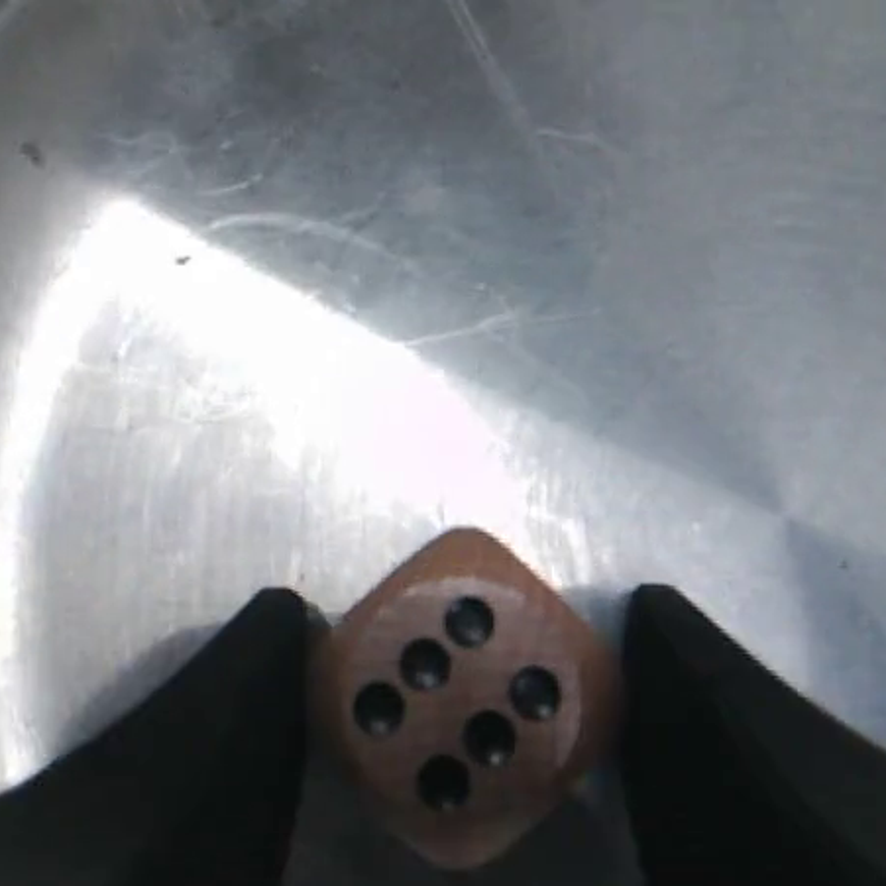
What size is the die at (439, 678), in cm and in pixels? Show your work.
Physical size ≈ 3.0 cm
Edge pixels: (361, 600), (560, 799)
Size in pixels = √((560 - 361)² + (799 - 600)²) = 281 px
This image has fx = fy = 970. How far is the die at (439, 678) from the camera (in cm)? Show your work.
Depth = focal length × physical size / size in pixels = 970 × 3.0 / 281 = 10.4 cm
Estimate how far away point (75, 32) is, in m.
0.119
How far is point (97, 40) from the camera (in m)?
0.120
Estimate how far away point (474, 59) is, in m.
0.126
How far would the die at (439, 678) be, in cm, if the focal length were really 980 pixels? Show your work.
Depth = focal length × physical size / size in pixels = 980 × 3.0 / 281 = 10.5 cm
